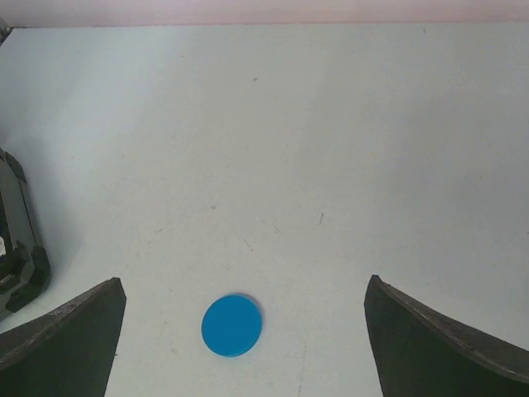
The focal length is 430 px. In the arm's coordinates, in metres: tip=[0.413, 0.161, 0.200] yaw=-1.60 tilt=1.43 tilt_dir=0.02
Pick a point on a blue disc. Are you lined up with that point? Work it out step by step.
Blue disc: at (232, 315)
Going straight down, the gripper lands at: (334, 391)
Offset right in the picture ~ -0.076 m
Offset up in the picture ~ 0.064 m
Picture right, in the arm's axes = (cos(yaw), sin(yaw)) = (cos(-1.60), sin(-1.60)) = (-0.029, -1.000)
Picture up, in the arm's axes = (-sin(yaw), cos(yaw)) = (1.000, -0.029)
Move = offset right * picture right + offset up * picture up = -0.076 * (-0.029, -1.000) + 0.064 * (1.000, -0.029) = (0.066, 0.074) m
Target = tip + move = (0.413, 0.161) + (0.066, 0.074) = (0.479, 0.235) m
Length of the move = sqrt(0.066**2 + 0.074**2) = 0.099 m
Lined up (within 0.02 m)? 0.099 >= 0.02, so no
